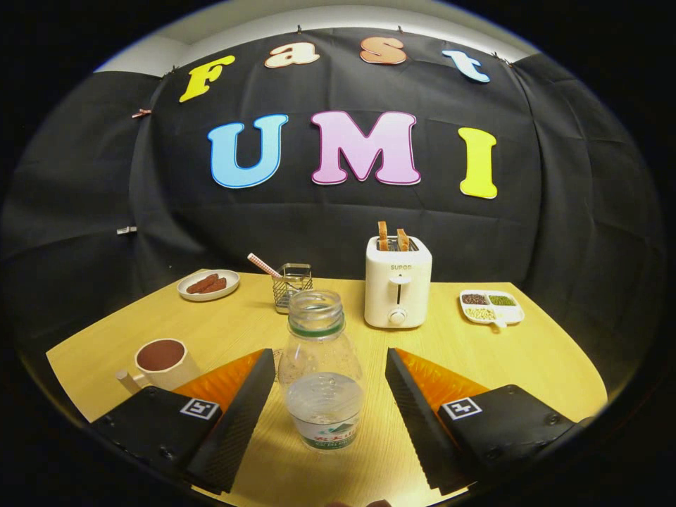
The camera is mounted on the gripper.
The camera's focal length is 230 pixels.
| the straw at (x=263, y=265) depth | 17.6 inches |
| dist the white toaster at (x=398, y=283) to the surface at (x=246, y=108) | 34.1 inches |
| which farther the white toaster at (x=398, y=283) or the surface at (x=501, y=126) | the surface at (x=501, y=126) |
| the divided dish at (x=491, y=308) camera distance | 16.6 inches |
